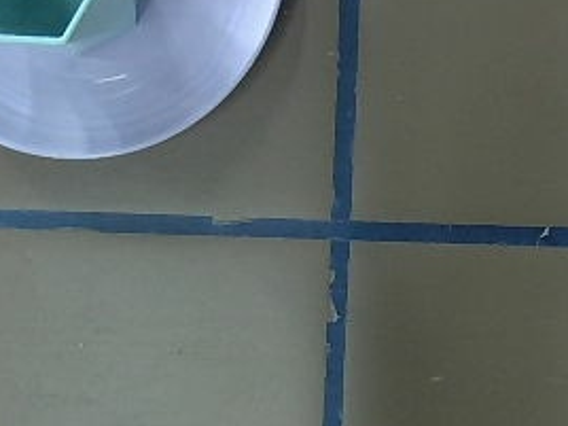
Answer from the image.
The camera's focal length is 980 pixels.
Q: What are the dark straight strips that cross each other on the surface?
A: Strips of tape
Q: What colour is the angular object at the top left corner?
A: It is green, with a paler mint green rim.
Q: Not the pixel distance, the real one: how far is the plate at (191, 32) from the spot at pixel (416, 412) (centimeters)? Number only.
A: 22.1
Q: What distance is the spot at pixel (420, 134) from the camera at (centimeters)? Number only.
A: 49.1
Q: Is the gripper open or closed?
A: The gripper's fingers can't be seen in this photo, so there's no telling.
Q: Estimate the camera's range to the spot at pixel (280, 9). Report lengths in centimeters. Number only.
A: 49.1
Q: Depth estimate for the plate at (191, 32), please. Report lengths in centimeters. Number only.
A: 49.0
